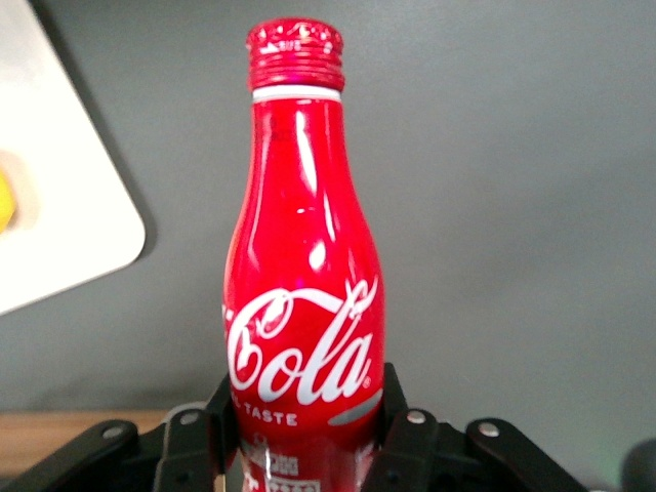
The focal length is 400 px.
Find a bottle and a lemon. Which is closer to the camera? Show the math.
Bottle: at (303, 292), depth ~ 9.9 cm
Lemon: at (7, 205), depth ~ 35.7 cm
Comparison: 9.9 < 35.7
Answer: bottle
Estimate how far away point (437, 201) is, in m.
0.41
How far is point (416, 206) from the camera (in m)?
0.41
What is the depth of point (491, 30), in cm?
37.8
